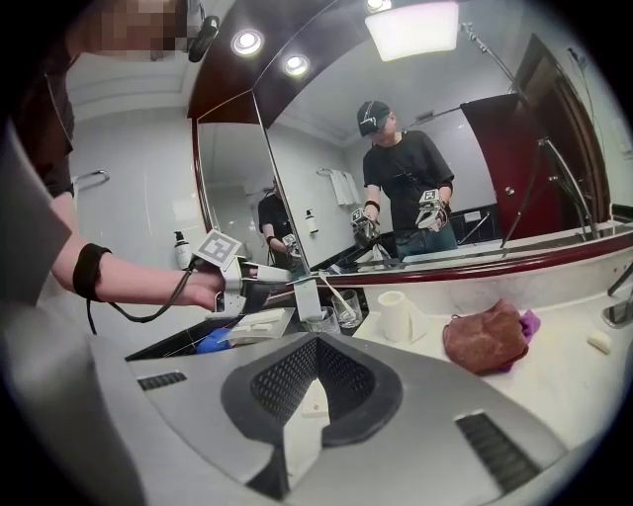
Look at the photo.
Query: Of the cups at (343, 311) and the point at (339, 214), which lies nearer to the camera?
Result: cups at (343, 311)
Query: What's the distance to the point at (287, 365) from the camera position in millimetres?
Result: 72
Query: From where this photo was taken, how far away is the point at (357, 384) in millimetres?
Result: 64
